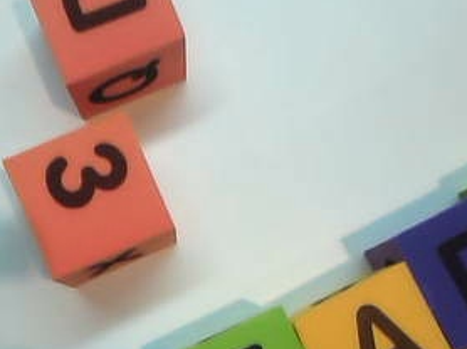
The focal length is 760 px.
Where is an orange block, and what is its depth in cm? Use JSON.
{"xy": [88, 192], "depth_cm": 28.9}
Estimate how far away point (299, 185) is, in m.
0.342
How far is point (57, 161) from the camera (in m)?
0.290
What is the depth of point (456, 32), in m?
0.348
